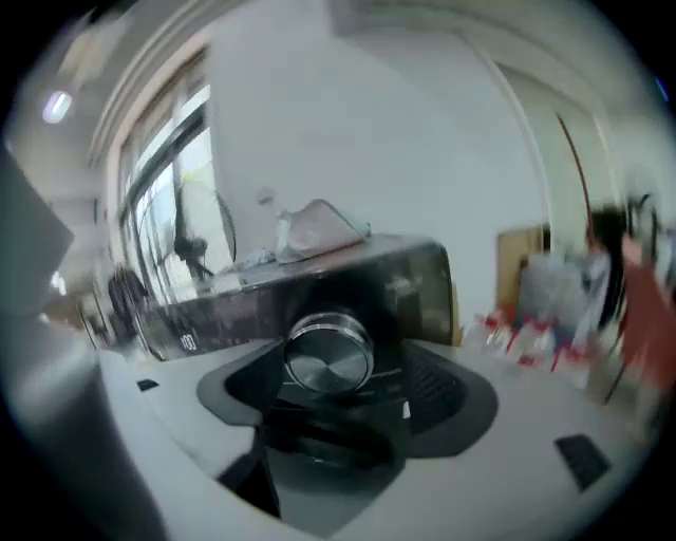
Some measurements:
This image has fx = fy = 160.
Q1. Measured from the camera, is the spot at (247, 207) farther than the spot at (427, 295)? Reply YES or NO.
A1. YES

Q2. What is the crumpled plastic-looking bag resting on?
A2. On top of the dark appliance.

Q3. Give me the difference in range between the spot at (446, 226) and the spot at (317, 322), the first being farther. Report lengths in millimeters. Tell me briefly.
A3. About 741 millimetres.

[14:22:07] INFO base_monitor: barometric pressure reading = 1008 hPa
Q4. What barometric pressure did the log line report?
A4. 1008 hPa

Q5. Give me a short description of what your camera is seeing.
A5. A dark appliance with a round metallic knob on its front sits on a white surface, with the black gripper fingers on either side of the knob. Behind it is a plain pale wall, with a bright window on the left. Some blurry clutter, including red and white items, is visible on the right.

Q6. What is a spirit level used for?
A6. It is used to check whether a surface is perfectly horizontal or vertical.

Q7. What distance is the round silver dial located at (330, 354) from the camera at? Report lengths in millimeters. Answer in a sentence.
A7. That's 79 millimetres.

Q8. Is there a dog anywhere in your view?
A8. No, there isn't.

